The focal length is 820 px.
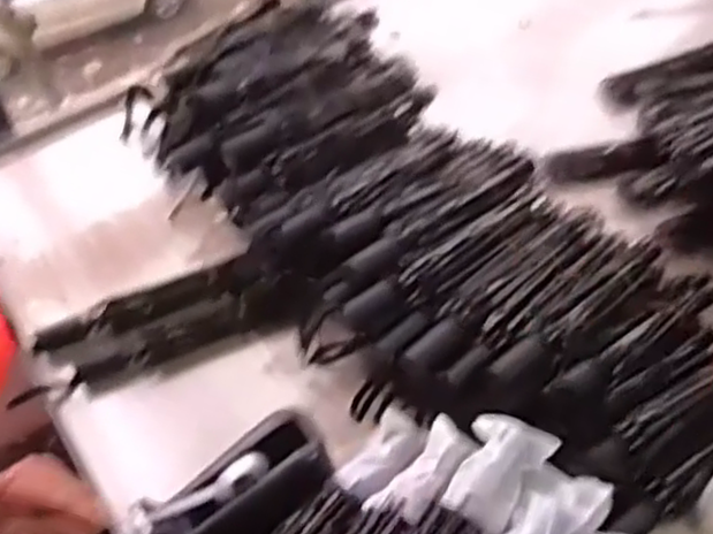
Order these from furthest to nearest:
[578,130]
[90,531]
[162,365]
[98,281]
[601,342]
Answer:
1. [578,130]
2. [98,281]
3. [162,365]
4. [601,342]
5. [90,531]

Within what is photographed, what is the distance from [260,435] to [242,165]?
33.9 cm

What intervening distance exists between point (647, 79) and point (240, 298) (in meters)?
0.647

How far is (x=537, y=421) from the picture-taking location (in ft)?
2.545

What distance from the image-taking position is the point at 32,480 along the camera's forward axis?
2.289 ft

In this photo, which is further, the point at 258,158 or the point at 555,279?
the point at 258,158

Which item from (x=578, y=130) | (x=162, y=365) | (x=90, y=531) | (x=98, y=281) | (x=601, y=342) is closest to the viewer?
(x=90, y=531)

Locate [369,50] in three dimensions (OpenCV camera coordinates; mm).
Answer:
(17, -284, 1083)

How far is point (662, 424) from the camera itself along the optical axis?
0.798m

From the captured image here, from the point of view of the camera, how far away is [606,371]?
2.607ft

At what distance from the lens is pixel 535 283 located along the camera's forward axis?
85.4 cm

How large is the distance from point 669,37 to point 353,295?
0.937 m

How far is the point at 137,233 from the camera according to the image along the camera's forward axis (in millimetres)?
1098

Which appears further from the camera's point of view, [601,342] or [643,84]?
[643,84]

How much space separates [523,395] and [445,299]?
0.431ft

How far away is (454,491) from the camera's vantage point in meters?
0.631

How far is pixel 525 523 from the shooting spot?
0.613m

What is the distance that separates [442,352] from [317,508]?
19.4 centimetres

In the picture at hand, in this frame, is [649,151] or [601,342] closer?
[601,342]

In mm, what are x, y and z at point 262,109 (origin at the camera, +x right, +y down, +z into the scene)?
(-113, -188, 987)

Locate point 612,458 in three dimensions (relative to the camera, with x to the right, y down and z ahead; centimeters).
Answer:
(24.3, 18.2, 77.6)

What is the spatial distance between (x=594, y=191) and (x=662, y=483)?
41.0 centimetres

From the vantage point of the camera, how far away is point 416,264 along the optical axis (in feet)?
2.769
